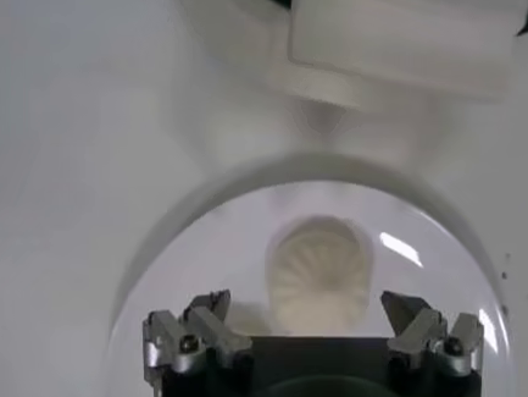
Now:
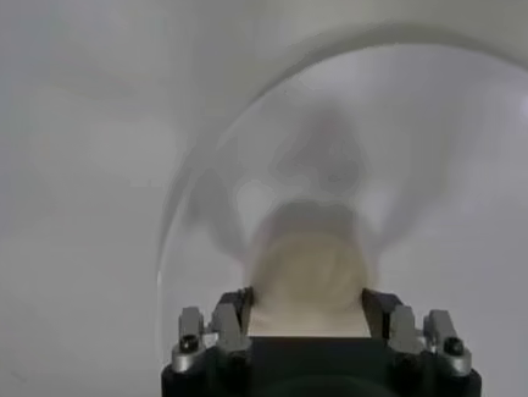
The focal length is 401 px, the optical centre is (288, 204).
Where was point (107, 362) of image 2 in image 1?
out of view
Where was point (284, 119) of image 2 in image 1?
[212, 237]
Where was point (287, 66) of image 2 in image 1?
[219, 187]
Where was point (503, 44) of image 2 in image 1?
[397, 171]
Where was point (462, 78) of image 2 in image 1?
[358, 205]
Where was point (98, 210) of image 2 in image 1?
[55, 305]
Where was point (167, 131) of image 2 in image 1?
[117, 239]
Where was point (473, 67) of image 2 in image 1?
[367, 197]
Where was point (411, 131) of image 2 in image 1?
[318, 245]
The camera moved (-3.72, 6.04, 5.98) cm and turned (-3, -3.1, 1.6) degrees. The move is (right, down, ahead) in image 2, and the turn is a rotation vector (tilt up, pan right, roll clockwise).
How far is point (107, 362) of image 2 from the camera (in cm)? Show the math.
In image 1: out of view, so can't triangulate
Estimated depth ~ 25.2 cm
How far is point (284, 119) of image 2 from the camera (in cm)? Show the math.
In image 1: (212, 237)
Lens distortion: small
Corrected for the turn = (212, 237) rotated by (3, 3.1, -1.6) degrees = (235, 218)
Shift in y = 218 - 119 = 99 px
Pixels from centre = 218 - 204 = 14 px
Depth = (focal length * move down - pixels from centre * move ahead) / shift = (401 * 6.04 - 14 * 5.98) / 99 = (2422.04 - 83.72) / 99 = 2338.32 / 99 = 23.6 cm
